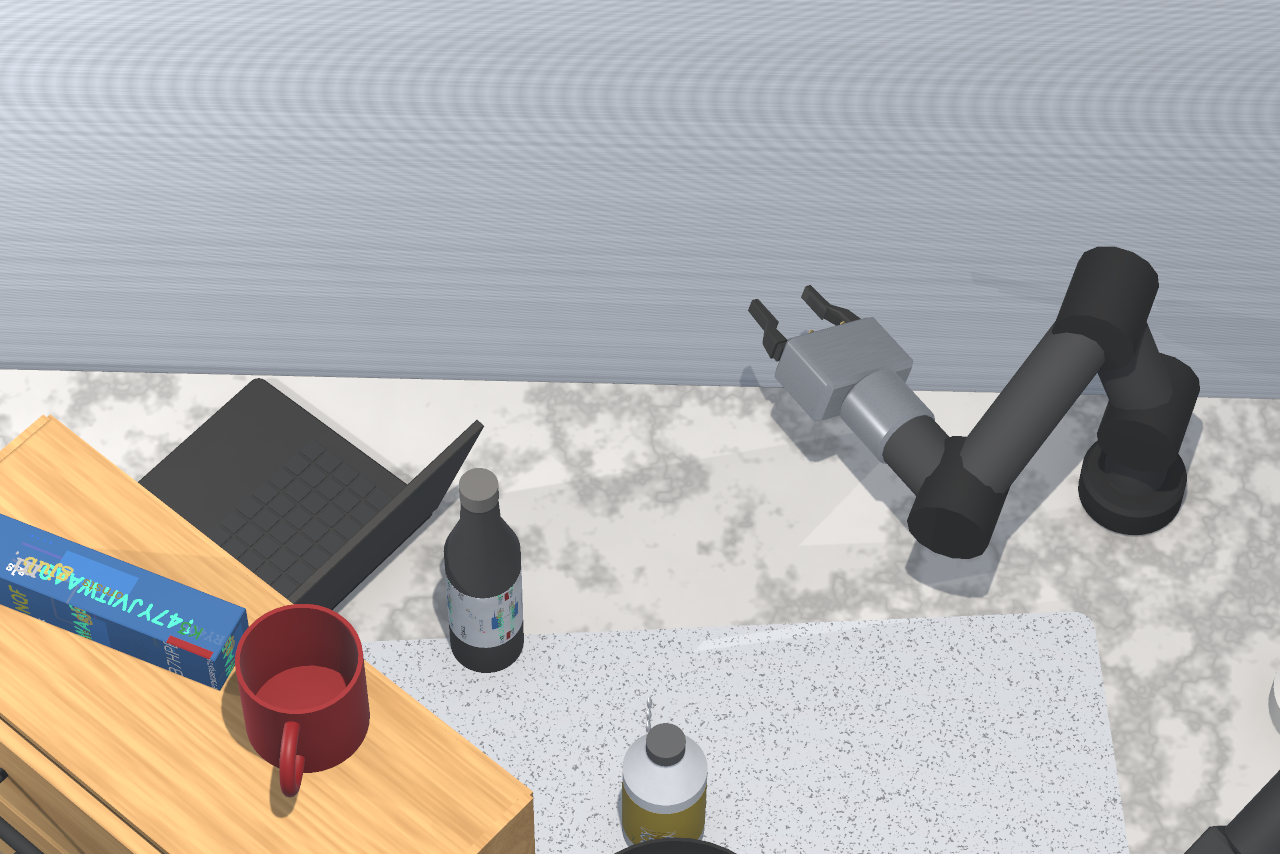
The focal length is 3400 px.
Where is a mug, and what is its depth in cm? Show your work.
Position in the image: (302, 690)
Edge pixels: (289, 605), (318, 771)
Span in the image = sqrt((318 - 289)^2 + (771 - 605)^2) = 169 px
Physical span: about 10.8 cm
Depth = focal length * physical span / span in the image = 3400 * 10.8 / 169 = 217.3 cm
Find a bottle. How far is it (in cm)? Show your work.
Position in the image: (663, 787)
Edge pixels: (622, 785), (706, 785)
Span in the image = 706 - 622 = 84 px
Physical span: about 6.4 cm
Depth = focal length * physical span / span in the image = 3400 * 6.4 / 84 = 259.0 cm
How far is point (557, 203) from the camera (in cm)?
285.3
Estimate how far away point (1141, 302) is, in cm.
264.8
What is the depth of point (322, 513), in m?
2.821
